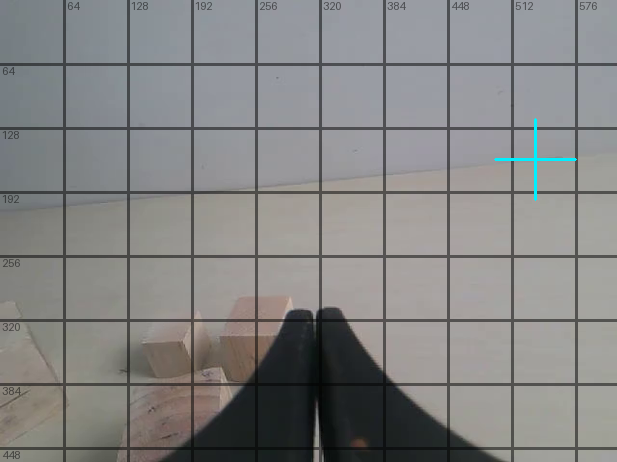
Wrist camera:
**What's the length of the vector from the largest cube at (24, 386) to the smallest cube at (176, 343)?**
approx. 11.4 cm

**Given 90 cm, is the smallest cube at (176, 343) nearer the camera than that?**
yep

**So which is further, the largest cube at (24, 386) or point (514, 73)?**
point (514, 73)

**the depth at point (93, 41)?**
approx. 66.5 cm

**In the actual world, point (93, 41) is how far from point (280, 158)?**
approx. 30.2 cm

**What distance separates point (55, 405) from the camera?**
approx. 38.4 cm

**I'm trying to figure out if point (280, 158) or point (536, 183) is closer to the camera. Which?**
point (536, 183)

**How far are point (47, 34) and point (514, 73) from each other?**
approx. 63.1 cm

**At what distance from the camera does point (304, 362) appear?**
approx. 9.0 cm

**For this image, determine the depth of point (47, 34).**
approx. 66.8 cm

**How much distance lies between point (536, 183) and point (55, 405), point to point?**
approx. 57.3 cm

